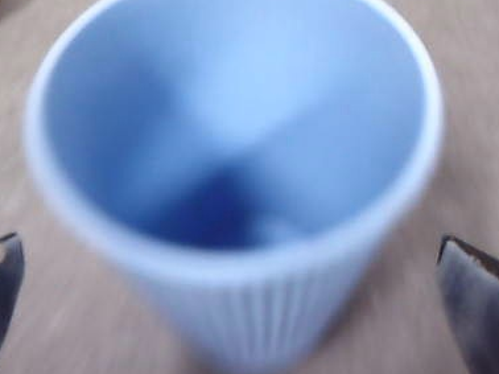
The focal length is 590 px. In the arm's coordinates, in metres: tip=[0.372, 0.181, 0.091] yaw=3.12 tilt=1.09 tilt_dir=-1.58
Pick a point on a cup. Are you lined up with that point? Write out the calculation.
Cup: at (236, 151)
Going straight down, the gripper lands at: (236, 361)
Error right in the image ~ 0.000 m
Error up in the image ~ 0.047 m
Image right, in the arm's axes = (cos(yaw), sin(yaw)) = (cos(3.12), sin(3.12)) = (-1.000, 0.022)
Image up, in the arm's axes = (-sin(yaw), cos(yaw)) = (-0.022, -1.000)
Move = error right * image right + error up * image up = 0.000 * (-1.000, 0.022) + 0.047 * (-0.022, -1.000) = (-0.001, -0.047) m
New position = tip + move = (0.372, 0.181) + (-0.001, -0.047) = (0.371, 0.134) m
Length of the move = sqrt((-0.001)**2 + (-0.047)**2) = 0.047 m
Lined up (within 0.02 m)? 0.047 >= 0.02, so no
